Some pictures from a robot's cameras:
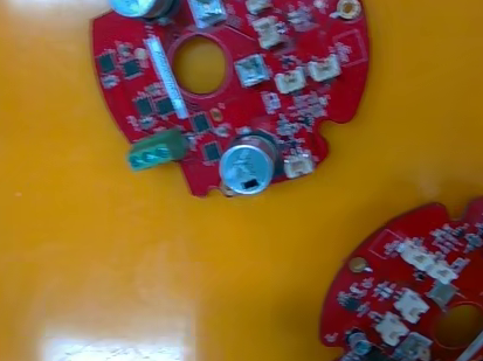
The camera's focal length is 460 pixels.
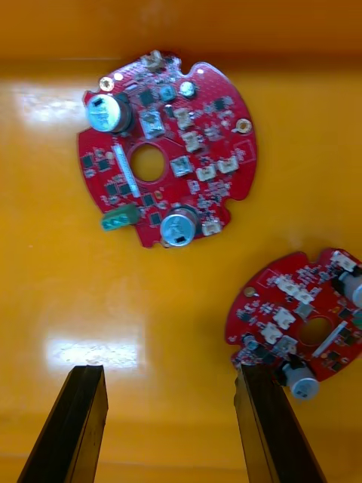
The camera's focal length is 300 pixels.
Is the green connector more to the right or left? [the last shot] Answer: left
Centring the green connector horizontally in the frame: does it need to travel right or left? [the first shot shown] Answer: right
